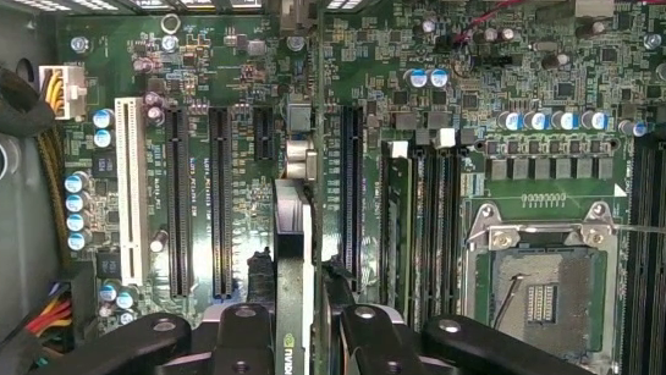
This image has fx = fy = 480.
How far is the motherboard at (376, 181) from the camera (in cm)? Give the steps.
True size ≈ 27.3 cm
Edge pixels: (66, 170), (631, 191)
Size in the image = √((631 − 66)² + (191 − 170)²) = 565 px
Distance = focal length × true size ÷ size in the image = 480 × 27.3 ÷ 565 = 23.2 cm
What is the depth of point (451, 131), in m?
0.211
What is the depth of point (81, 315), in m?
0.214
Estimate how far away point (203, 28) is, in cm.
22.2
